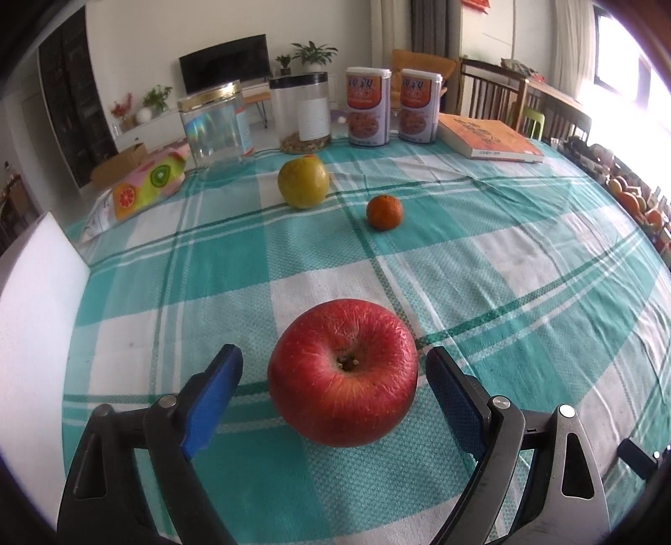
**Question:** If we want the small mandarin @ 384,211 and the orange book less likely to touch, which way should the orange book be nudged sideways in the picture, right or left? Answer in JSON.
**Answer:** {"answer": "right"}

**Question:** If you faced the camera, which of your ears, left or right, would be nearer to the fruit-printed bag @ 141,189? Answer in JSON.
**Answer:** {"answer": "right"}

**Question:** From the camera's view, which of left or right makes the statement 'the orange book lies to the ___ of the small mandarin @ 384,211' untrue? Answer in JSON.
**Answer:** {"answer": "left"}

**Question:** If the robot kept only the left half of the image, would the part of the fruit-printed bag @ 141,189 still be visible? Answer in JSON.
**Answer:** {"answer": "yes"}

